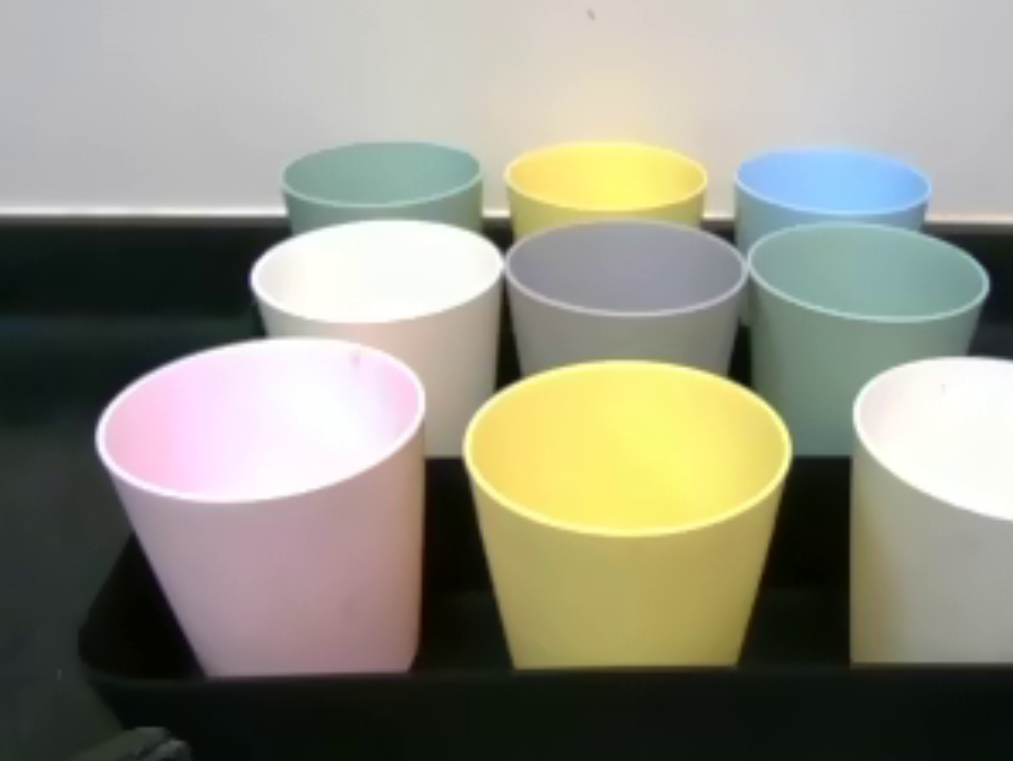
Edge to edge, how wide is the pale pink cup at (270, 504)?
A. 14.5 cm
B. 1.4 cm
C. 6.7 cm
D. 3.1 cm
C
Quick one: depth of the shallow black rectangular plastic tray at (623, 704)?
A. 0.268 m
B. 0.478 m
A
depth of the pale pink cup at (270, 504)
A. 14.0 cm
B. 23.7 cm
B
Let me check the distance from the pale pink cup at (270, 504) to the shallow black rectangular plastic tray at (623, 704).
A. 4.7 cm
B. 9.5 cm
B
